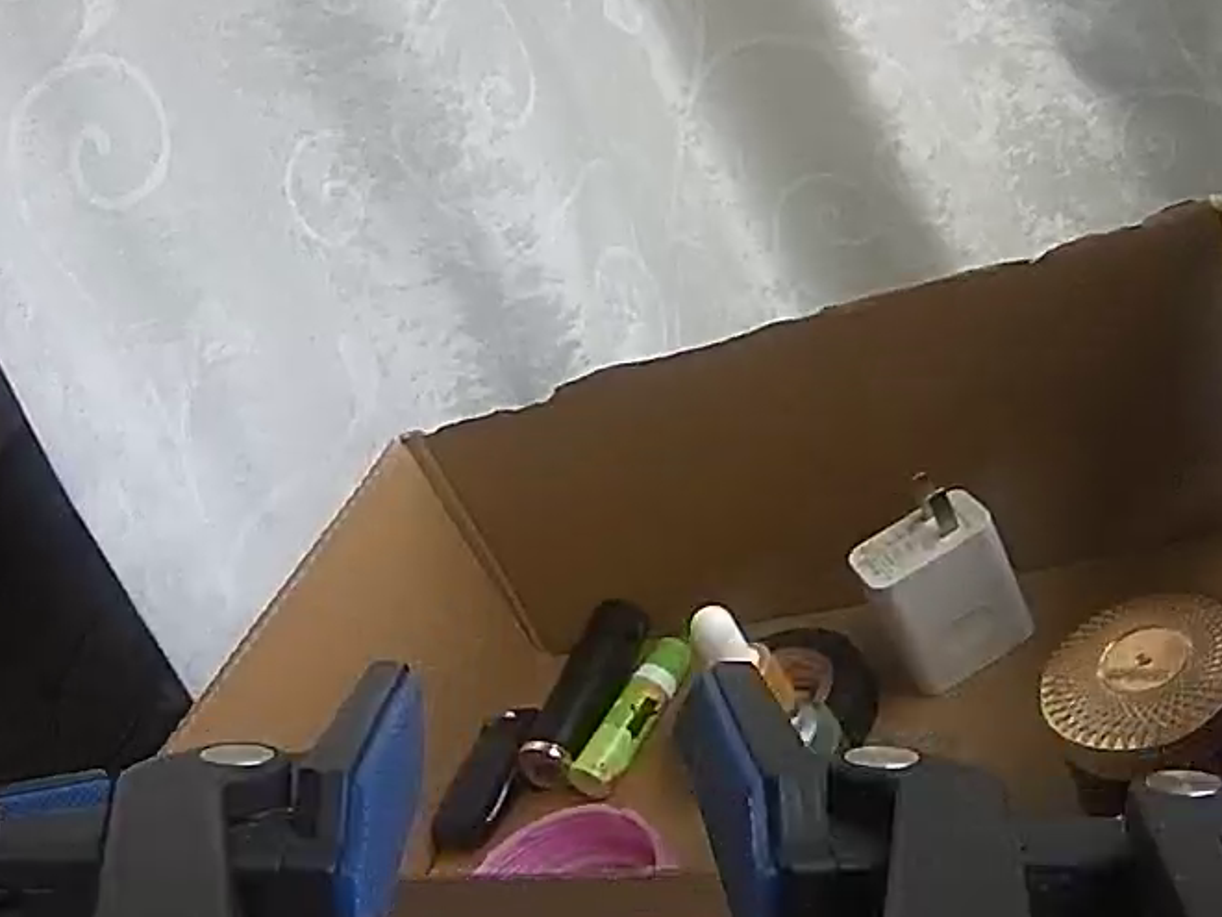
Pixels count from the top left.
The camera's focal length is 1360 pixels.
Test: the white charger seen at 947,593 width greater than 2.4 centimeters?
yes
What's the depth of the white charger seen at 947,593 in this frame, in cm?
approximately 39.1 centimeters
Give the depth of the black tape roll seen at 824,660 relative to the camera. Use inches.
approximately 16.7 inches
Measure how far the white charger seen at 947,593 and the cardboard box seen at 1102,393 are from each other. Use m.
approximately 0.081 meters
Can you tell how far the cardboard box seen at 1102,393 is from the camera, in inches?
approximately 15.9 inches
